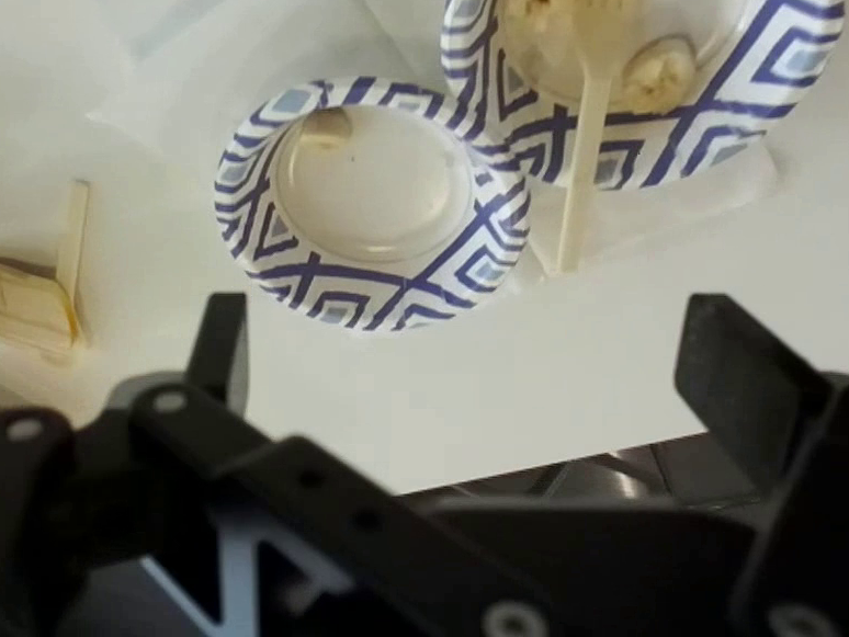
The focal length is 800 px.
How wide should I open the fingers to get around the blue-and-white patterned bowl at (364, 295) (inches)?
approximately 5.8 inches
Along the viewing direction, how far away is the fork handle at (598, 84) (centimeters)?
approximately 34.0 centimeters
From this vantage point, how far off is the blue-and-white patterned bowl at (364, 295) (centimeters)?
approximately 43.3 centimeters
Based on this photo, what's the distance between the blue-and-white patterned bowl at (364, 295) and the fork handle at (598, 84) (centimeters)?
approximately 16.2 centimeters
